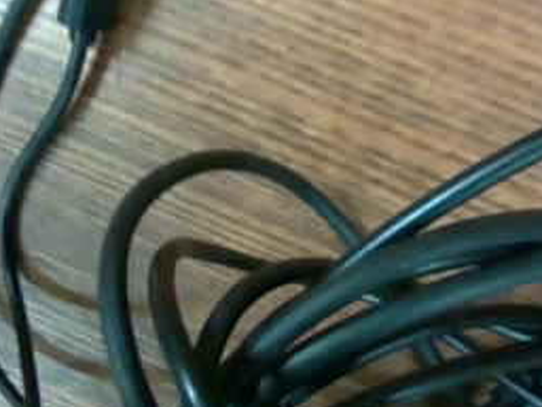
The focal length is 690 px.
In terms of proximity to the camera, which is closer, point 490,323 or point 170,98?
point 490,323

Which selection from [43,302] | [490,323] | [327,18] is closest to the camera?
[490,323]

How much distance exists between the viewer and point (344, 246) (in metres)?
0.16

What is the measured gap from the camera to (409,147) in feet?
0.50

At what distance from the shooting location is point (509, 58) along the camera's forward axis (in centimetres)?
14.6

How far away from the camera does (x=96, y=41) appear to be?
15.7 centimetres

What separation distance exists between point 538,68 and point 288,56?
0.169 feet

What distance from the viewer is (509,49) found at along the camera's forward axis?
5.73 inches

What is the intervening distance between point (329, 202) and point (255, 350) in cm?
4.8

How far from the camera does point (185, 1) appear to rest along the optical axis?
153 millimetres

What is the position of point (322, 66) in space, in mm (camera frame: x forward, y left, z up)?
(152, -11, 30)

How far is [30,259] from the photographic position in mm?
171

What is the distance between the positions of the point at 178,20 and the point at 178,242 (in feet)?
0.17

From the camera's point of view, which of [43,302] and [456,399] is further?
[43,302]

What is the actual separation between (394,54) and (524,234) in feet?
0.18

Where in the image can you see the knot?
(399,352)

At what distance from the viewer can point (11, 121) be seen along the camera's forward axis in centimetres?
16.5

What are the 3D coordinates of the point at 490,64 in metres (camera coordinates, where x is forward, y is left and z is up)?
(0.147, -0.045, 0.029)
